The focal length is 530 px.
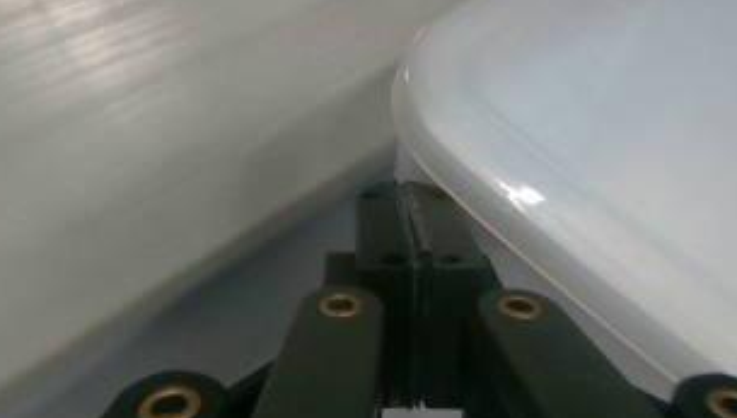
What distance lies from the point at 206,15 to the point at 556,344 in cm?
16.7

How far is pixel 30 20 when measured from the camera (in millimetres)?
179

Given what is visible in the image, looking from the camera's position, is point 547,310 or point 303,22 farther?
point 303,22

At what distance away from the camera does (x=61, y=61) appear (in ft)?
0.551

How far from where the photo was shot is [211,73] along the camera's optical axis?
16.8cm

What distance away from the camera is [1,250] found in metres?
0.126

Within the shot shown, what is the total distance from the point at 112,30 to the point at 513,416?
17.8 cm

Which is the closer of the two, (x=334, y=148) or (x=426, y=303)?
(x=426, y=303)

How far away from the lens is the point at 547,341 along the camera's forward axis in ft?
0.226

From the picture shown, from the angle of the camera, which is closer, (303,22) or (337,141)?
(337,141)

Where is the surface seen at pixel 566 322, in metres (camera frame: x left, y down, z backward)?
(-0.028, 0.016, -0.073)

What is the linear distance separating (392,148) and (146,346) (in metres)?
0.088

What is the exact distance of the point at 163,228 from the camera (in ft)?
0.435

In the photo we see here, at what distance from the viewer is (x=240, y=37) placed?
18.0cm

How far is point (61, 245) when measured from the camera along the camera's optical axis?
128mm

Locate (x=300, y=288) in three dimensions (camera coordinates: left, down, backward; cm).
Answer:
(1.9, 2.2, -14.3)

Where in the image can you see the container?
(675,155)
